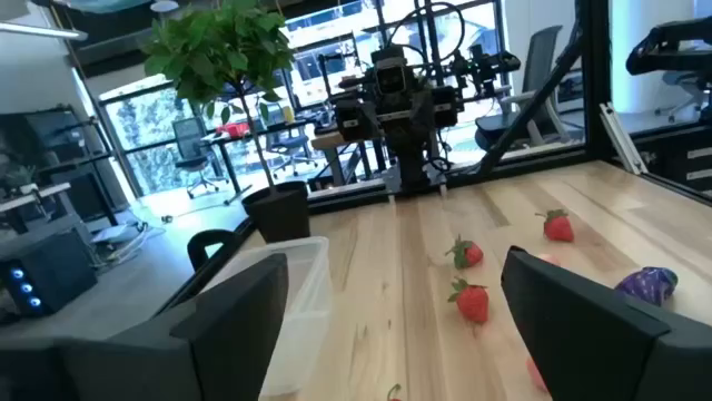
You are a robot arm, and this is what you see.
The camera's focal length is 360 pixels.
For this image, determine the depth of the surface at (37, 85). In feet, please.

12.5

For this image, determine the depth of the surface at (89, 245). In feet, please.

10.2

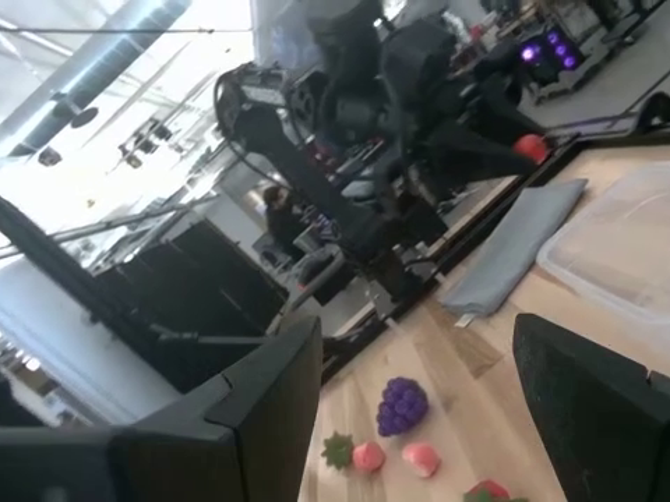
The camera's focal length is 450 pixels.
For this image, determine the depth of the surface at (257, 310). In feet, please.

16.0

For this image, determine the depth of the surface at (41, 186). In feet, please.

13.0

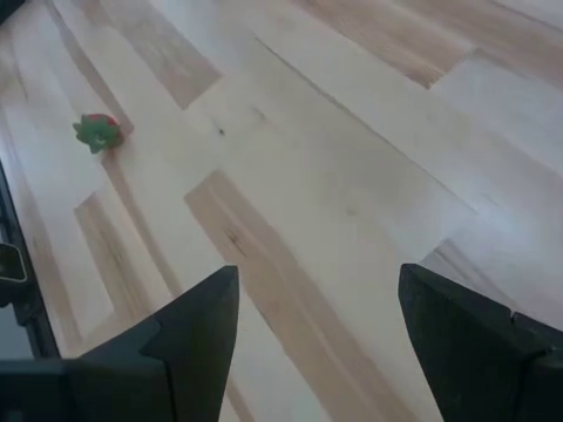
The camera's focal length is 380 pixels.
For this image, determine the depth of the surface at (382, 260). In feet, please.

0.7

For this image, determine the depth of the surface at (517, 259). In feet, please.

0.6

